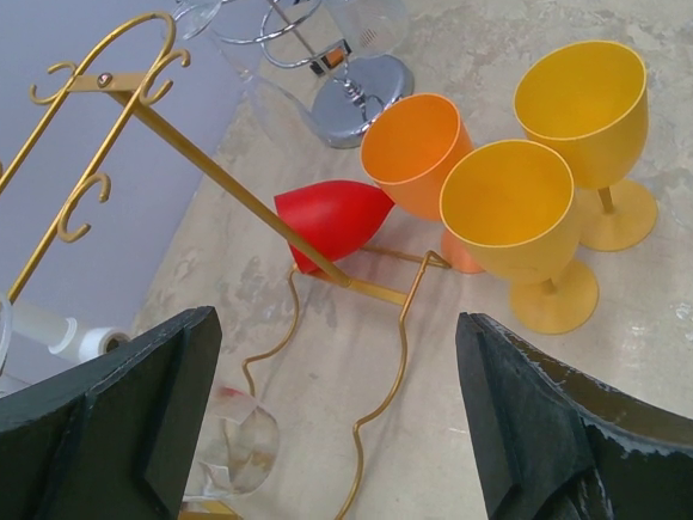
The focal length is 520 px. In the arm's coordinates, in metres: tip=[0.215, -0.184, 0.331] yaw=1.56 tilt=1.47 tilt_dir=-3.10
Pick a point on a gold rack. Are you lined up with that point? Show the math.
Gold rack: at (128, 89)
Spot straight below the gripper: (566, 486)
Offset right in the picture ~ -0.123 m
Offset up in the picture ~ 0.157 m
Picture right, in the arm's axes = (cos(yaw), sin(yaw)) = (cos(1.56), sin(1.56)) = (0.011, 1.000)
Picture up, in the arm's axes = (-sin(yaw), cos(yaw)) = (-1.000, 0.011)
Move = offset right * picture right + offset up * picture up = -0.123 * (0.011, 1.000) + 0.157 * (-1.000, 0.011) = (-0.158, -0.121) m
New position = tip + move = (0.215, -0.184) + (-0.158, -0.121) = (0.057, -0.305) m
Distance to move = sqrt((-0.158)**2 + (-0.121)**2) = 0.199 m
Lined up (within 0.02 m)? 0.199 >= 0.02, so no
